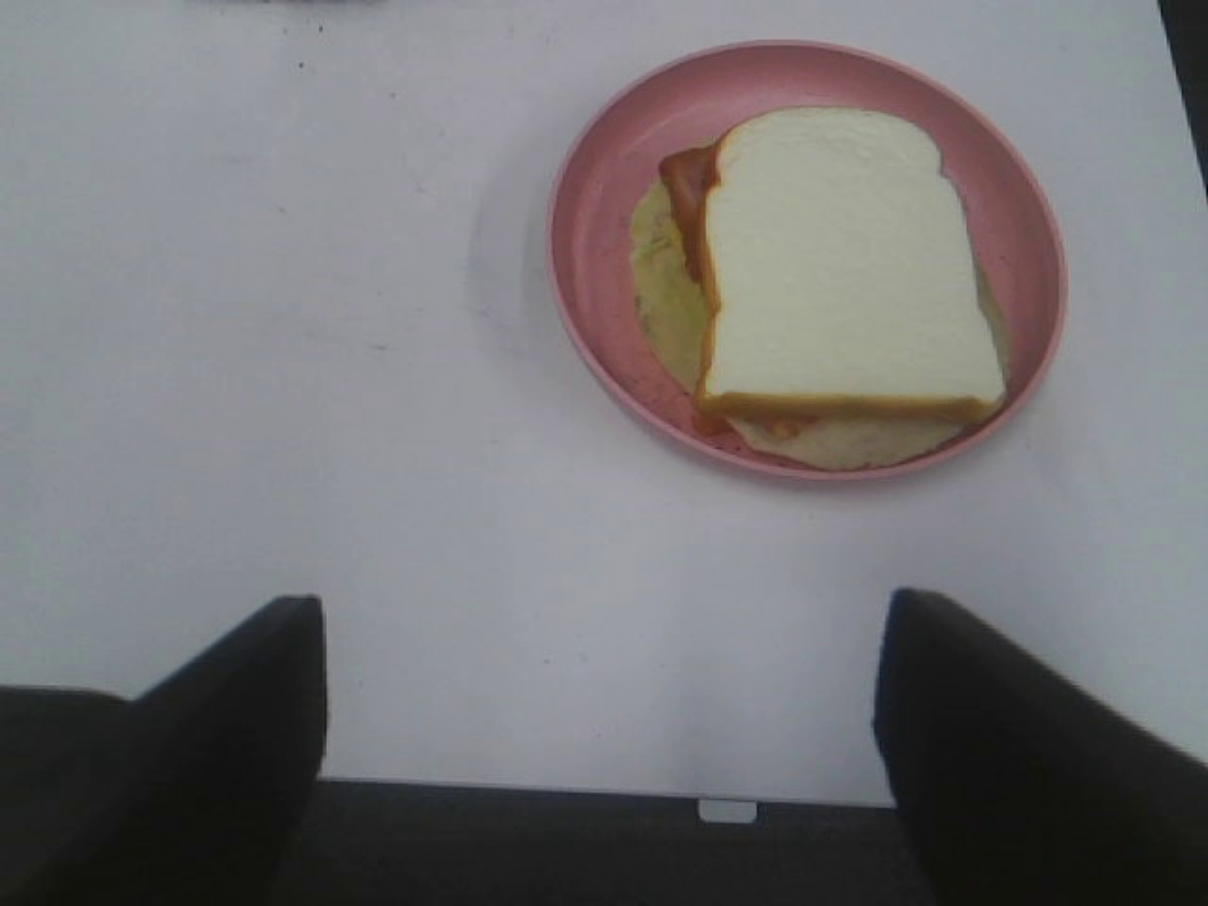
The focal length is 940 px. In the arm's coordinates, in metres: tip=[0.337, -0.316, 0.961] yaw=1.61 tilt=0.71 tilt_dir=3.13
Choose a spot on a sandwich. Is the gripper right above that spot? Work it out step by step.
Sandwich: pixel (838, 263)
Going straight down, the gripper lands at: (562, 720)
Error right in the image ≈ 0.102 m
Error up in the image ≈ 0.163 m
Image right, in the arm's axes = (cos(yaw), sin(yaw)) = (cos(1.61), sin(1.61)) = (-0.039, 0.999)
Image up, in the arm's axes = (-sin(yaw), cos(yaw)) = (-0.999, -0.039)
Move = error right × image right + error up × image up = 0.102 × (-0.039, 0.999) + 0.163 × (-0.999, -0.039) = (-0.167, 0.096) m
Target = tip + move = (0.337, -0.316) + (-0.167, 0.096) = (0.170, -0.220) m
Distance to move = √((-0.167)² + 0.096²) = 0.193 m
Lined up (within 0.02 m)? 0.193 ≥ 0.02, so no
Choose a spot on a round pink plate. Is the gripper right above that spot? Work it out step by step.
Round pink plate: pixel (606, 170)
Going straight down, the gripper lands at: (562, 720)
Error right in the image ≈ 0.018 m
Error up in the image ≈ 0.230 m
Image right, in the arm's axes = (cos(yaw), sin(yaw)) = (cos(1.61), sin(1.61)) = (-0.039, 0.999)
Image up, in the arm's axes = (-sin(yaw), cos(yaw)) = (-0.999, -0.039)
Move = error right × image right + error up × image up = 0.018 × (-0.039, 0.999) + 0.230 × (-0.999, -0.039) = (-0.230, 0.009) m
Target = tip + move = (0.337, -0.316) + (-0.230, 0.009) = (0.107, -0.307) m
Distance to move = √((-0.230)² + 0.009²) = 0.230 m
Lined up (within 0.02 m)? 0.230 ≥ 0.02, so no
